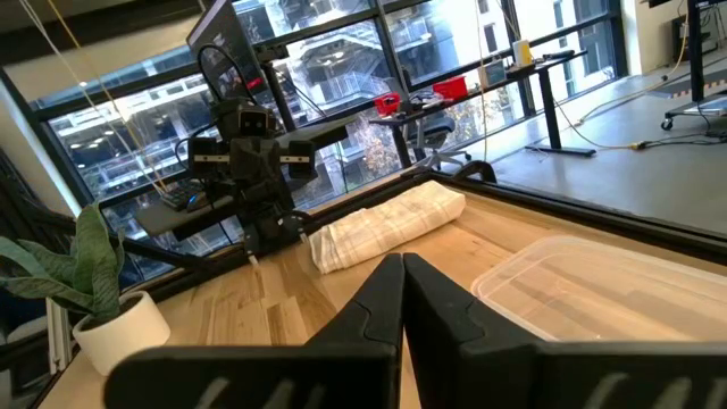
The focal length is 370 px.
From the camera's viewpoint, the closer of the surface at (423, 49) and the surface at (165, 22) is the surface at (165, 22).
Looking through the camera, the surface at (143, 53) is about 297 cm away.
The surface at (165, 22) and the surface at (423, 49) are 231 cm apart.
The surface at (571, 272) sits 39 cm from the camera.
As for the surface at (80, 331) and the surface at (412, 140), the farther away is the surface at (412, 140).
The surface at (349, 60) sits 346 cm from the camera.
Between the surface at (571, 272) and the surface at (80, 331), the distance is 63 cm.
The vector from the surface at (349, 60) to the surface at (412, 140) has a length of 100 cm.
